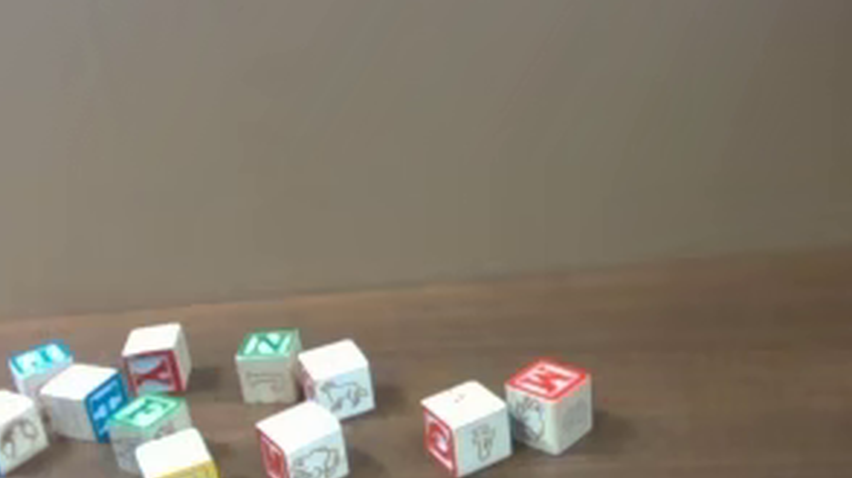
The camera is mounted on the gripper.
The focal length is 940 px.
Operator: Should a planner that only sees the right half of the picture be able to grasp the yellow cube @ 175,459?
Robot: no
Operator: To nest the yellow cube @ 175,459 onto the red-lettered cube @ 549,389, which horizontal direction must the yellow cube @ 175,459 move as the camera sees it: right or left?
Robot: right
